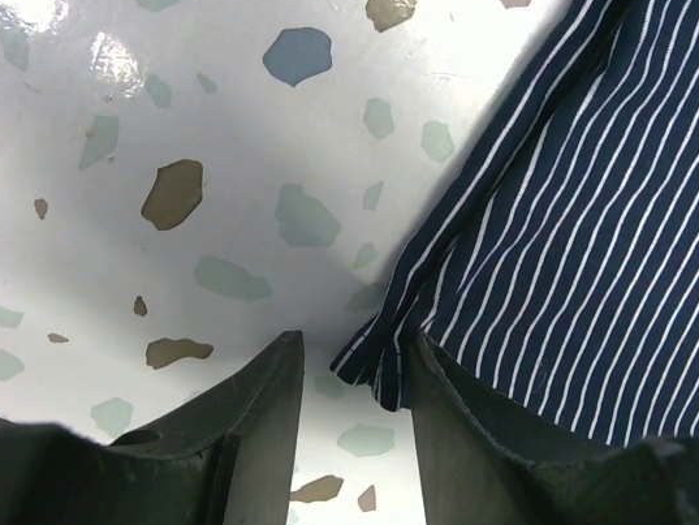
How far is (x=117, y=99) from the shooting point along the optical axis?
11.9 centimetres

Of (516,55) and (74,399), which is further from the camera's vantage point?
(74,399)

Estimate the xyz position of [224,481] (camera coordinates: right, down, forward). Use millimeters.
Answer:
(-16, 28, 64)

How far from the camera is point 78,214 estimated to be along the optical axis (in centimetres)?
12.9

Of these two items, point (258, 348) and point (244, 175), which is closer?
point (244, 175)

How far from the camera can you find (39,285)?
13.5cm

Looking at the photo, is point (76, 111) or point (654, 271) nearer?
point (76, 111)

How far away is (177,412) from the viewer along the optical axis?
87 mm

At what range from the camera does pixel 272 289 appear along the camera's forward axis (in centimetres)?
14.4

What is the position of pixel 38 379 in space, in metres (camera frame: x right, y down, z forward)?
(-0.090, 0.034, 0.147)

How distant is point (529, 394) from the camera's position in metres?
0.161

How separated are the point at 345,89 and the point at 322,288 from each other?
0.054 metres

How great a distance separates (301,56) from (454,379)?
0.080 metres

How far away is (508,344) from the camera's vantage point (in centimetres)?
15.4

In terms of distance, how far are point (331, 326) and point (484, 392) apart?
0.208 feet

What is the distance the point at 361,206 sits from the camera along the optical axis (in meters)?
0.136

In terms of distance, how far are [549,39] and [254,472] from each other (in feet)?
0.380

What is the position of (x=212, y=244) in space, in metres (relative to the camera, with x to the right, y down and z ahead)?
(-0.036, -0.005, 0.136)

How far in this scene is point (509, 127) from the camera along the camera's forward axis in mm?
130

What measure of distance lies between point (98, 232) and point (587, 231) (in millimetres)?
132
